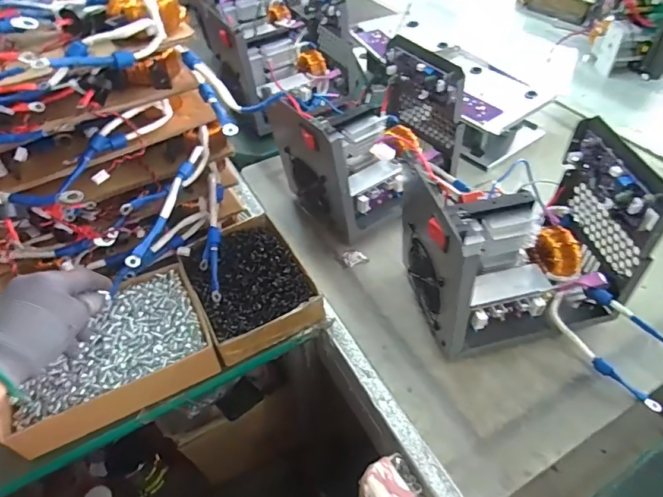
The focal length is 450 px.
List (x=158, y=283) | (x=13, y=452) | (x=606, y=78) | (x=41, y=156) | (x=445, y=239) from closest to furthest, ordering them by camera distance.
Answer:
1. (x=445, y=239)
2. (x=13, y=452)
3. (x=41, y=156)
4. (x=158, y=283)
5. (x=606, y=78)

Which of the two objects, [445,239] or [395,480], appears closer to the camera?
[445,239]

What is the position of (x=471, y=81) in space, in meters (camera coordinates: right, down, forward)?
(0.245, -0.293, 0.790)

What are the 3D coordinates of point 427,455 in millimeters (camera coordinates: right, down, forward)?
(93, 199, 436)

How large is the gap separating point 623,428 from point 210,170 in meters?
0.585

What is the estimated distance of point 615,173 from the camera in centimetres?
43.4

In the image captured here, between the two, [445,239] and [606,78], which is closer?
[445,239]

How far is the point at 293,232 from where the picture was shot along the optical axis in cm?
65.6

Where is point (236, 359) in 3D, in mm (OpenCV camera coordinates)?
(-108, 126, 513)

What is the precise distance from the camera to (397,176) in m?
0.615

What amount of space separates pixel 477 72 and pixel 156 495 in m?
1.132

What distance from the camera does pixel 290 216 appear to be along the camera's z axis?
68.3 centimetres

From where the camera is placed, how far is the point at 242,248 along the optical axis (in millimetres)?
592

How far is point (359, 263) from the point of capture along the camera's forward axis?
611 mm

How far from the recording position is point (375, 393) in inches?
18.87

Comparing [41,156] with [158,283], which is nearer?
[41,156]

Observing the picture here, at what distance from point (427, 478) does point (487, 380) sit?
0.124 m

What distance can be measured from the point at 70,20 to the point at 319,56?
1.648ft

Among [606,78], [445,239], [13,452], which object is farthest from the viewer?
[606,78]

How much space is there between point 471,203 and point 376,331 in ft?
0.602

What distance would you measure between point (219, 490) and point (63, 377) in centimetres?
65.8

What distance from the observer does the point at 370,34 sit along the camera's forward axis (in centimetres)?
93.2

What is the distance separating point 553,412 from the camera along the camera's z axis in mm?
464
